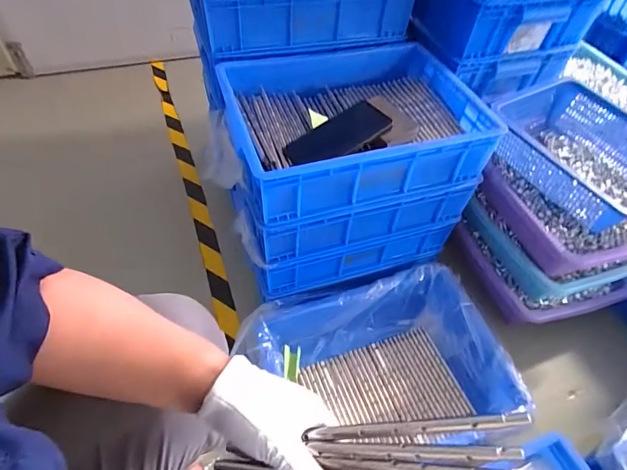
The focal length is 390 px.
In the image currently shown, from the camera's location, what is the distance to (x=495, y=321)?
0.893 m

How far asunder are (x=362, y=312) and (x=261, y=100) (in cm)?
45.5

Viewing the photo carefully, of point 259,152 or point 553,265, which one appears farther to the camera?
point 553,265

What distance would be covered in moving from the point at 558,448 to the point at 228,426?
0.608 m

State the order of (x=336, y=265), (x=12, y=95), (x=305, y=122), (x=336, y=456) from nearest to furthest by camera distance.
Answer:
(x=336, y=456) < (x=305, y=122) < (x=336, y=265) < (x=12, y=95)

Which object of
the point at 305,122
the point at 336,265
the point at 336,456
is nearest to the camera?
the point at 336,456

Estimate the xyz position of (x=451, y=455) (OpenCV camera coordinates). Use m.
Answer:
(0.091, 0.144, 0.253)

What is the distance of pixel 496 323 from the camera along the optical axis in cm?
89.0

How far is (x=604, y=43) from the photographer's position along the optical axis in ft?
3.822

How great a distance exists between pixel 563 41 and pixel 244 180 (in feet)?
2.284

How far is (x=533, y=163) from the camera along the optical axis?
2.389 feet

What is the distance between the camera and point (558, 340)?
0.820 m

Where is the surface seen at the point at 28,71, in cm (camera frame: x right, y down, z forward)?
(-98.5, -56.5, 133.4)

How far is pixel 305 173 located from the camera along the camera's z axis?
52.9 centimetres

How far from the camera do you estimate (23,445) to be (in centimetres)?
22.5

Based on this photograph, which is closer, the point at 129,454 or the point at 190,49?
the point at 129,454

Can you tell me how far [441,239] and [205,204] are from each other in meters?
0.626

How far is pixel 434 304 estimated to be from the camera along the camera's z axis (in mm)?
838

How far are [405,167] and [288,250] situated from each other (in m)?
0.235

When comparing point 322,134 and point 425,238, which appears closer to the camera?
point 322,134

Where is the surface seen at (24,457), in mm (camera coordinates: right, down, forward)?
(-165, 127, 221)

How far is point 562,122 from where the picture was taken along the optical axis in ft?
2.579

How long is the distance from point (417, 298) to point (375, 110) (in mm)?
411
